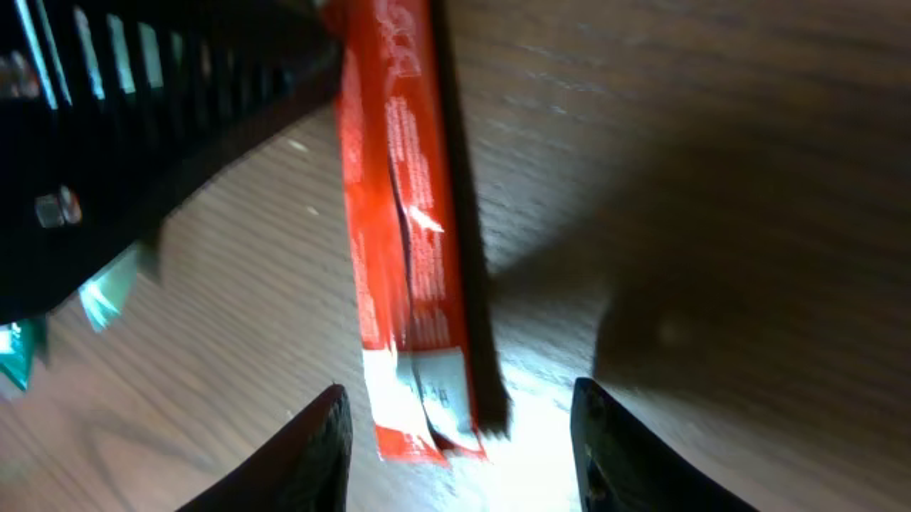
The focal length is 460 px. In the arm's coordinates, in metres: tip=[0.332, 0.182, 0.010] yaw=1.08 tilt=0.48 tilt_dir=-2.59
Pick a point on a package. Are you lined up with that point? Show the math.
Package: pixel (390, 121)
Where the gripper would land: (473, 396)
Error right in the picture: about -0.019 m
Error up in the picture: about 0.061 m
Picture right, in the arm's axes = (cos(yaw), sin(yaw)) = (cos(1.08), sin(1.08)) = (0.471, 0.882)
Picture up, in the arm's axes = (-sin(yaw), cos(yaw)) = (-0.882, 0.471)
Move = error right * picture right + error up * picture up = -0.019 * (0.471, 0.882) + 0.061 * (-0.882, 0.471) = (-0.063, 0.012) m
New position = tip + move = (0.332, 0.182) + (-0.063, 0.012) = (0.269, 0.194) m
Length of the move = sqrt((-0.063)^2 + 0.012^2) = 0.064 m
Lined up (within 0.02 m)? 0.064 >= 0.02, so no
